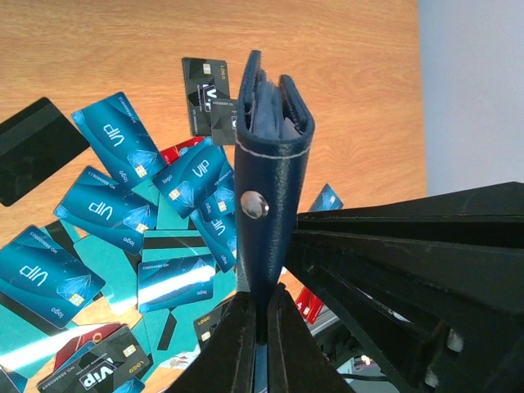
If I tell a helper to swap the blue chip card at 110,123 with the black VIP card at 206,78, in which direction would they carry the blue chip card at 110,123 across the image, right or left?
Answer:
right
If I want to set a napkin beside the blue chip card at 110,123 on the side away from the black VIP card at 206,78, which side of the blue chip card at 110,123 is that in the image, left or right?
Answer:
left
